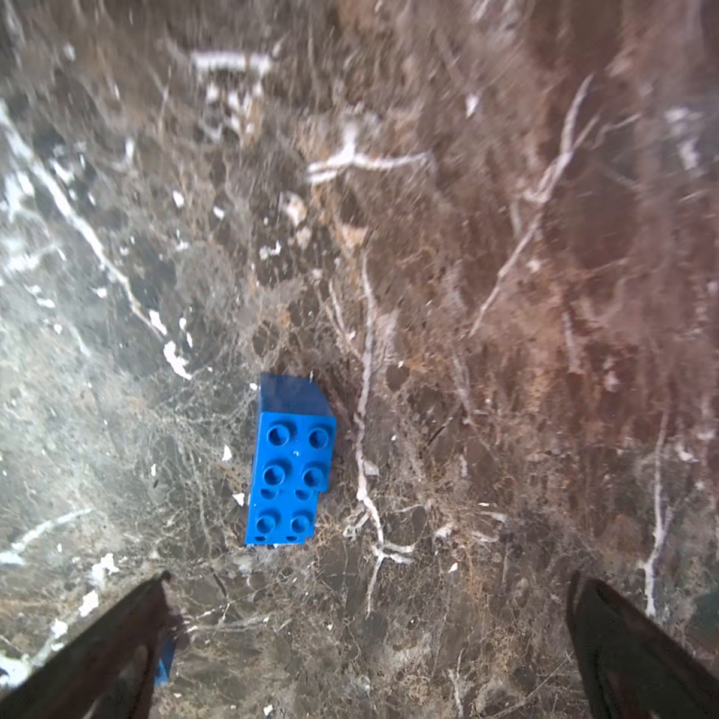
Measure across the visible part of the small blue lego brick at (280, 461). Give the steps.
Actual size ≈ 3.2 cm
Edge pixels: (254, 459), (330, 465)
Size in the image = sqrt((330 - 254)^2 + (465 - 459)^2) = 76 px
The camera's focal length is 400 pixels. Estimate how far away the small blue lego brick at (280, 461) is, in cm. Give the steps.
Distance from the camera = focal length * actual size / size in the image = 400 * 3.2 / 76 = 16.8 cm
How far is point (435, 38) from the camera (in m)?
0.23
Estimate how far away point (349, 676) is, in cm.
29.3
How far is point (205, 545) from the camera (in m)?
0.25
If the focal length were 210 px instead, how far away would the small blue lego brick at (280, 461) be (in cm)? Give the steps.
Distance from the camera = focal length * actual size / size in the image = 210 * 3.2 / 76 = 8.8 cm
